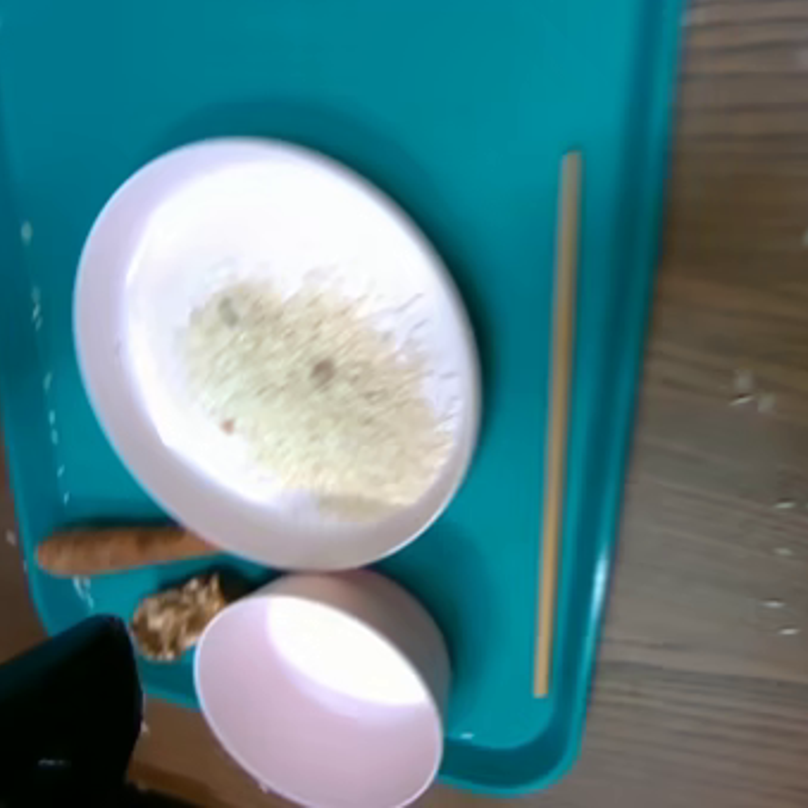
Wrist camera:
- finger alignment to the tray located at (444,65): Left: 23 millimeters / up: 57 millimeters
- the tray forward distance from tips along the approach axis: 228 millimeters
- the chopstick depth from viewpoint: 277 millimeters
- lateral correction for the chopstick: Right
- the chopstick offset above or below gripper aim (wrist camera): Up: 20 millimeters
